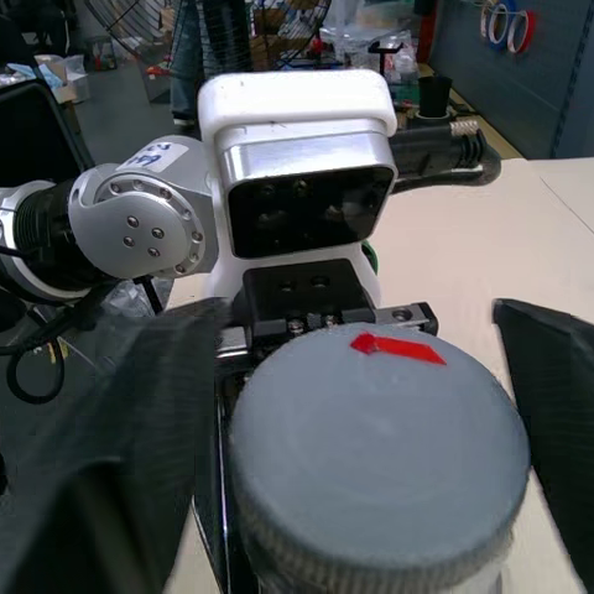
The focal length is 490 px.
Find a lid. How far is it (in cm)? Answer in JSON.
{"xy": [376, 452], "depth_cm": 7.0}
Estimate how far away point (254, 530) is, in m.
0.068
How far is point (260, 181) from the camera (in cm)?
11.1
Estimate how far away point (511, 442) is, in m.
0.074
